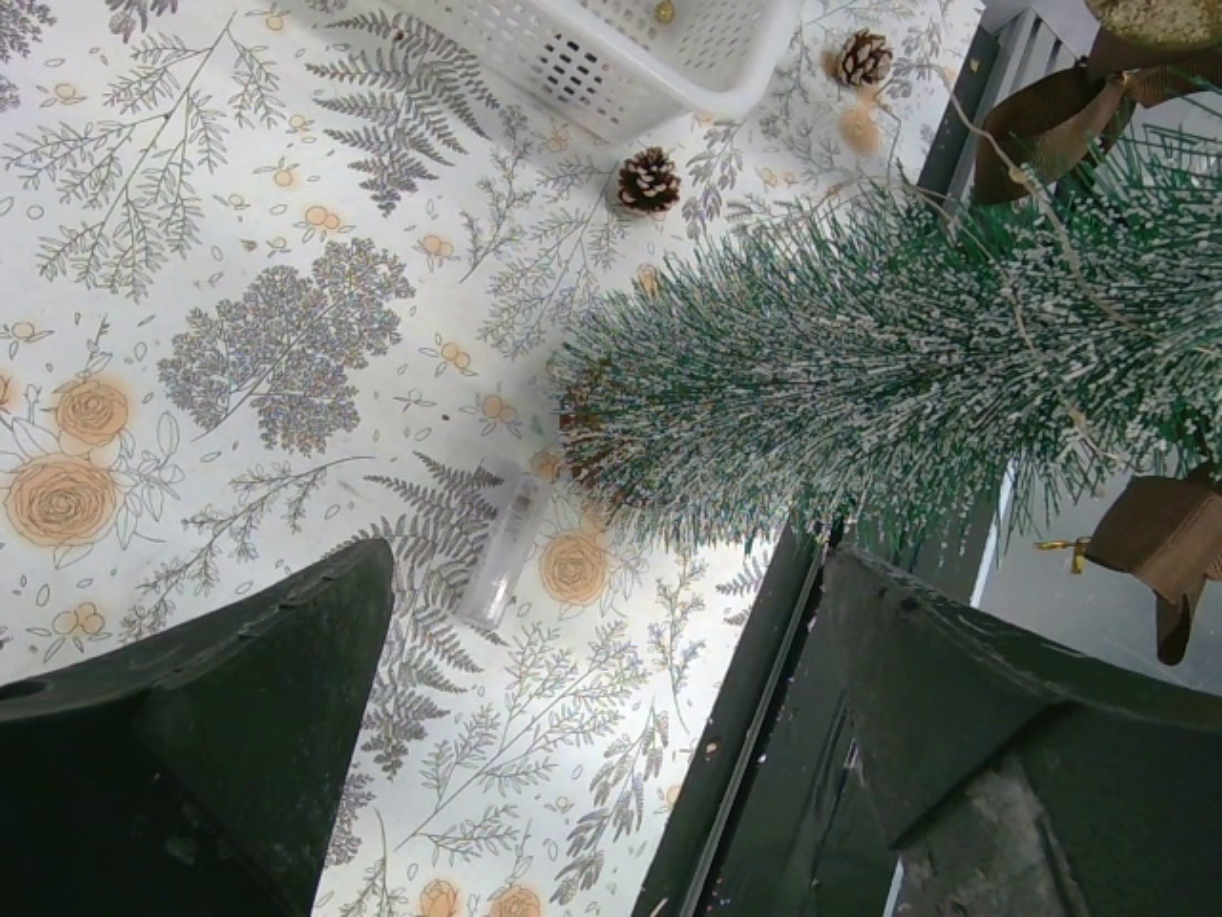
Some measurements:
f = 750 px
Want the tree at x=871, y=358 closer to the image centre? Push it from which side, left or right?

right

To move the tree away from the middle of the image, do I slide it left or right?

right

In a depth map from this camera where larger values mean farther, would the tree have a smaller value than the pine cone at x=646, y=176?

yes

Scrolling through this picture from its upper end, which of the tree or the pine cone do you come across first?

the pine cone

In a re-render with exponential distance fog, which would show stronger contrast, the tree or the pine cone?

the tree

